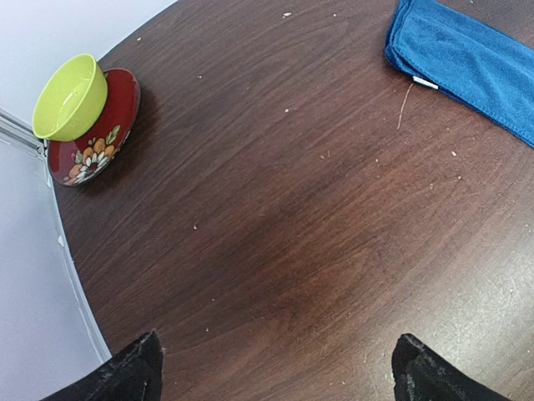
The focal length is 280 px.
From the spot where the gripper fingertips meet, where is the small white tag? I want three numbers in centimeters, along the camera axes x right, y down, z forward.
(13.0, -17.0, 12.0)
